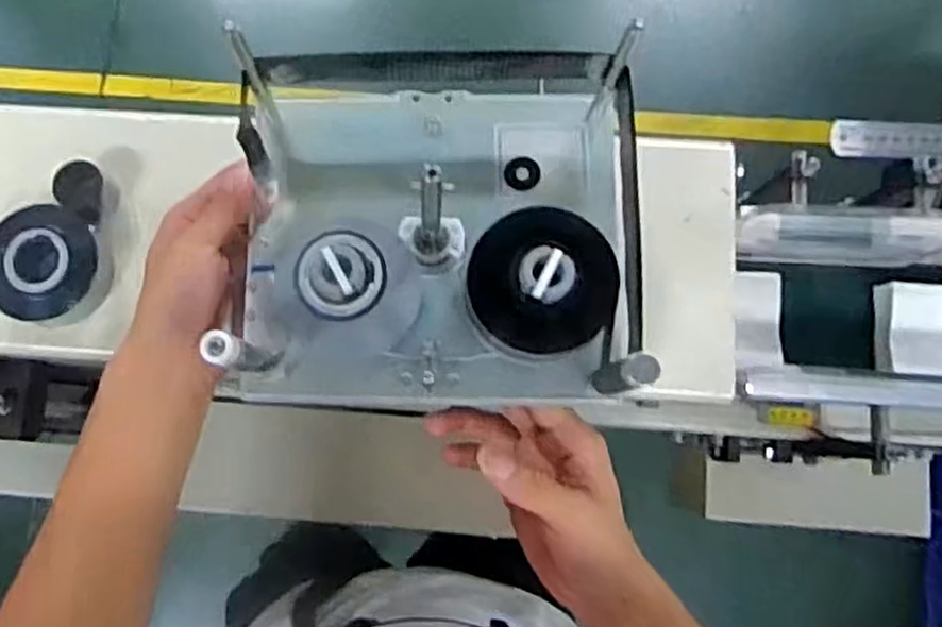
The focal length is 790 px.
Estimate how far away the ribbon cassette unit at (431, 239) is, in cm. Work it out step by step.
Opposite edges: (204, 357), (655, 357)
Real size ≈ 23.9 cm
Size in pixels = 655 - 204 = 451 px
Depth = focal length × real size / size in pixels = 790 × 23.9 / 451 = 41.9 cm
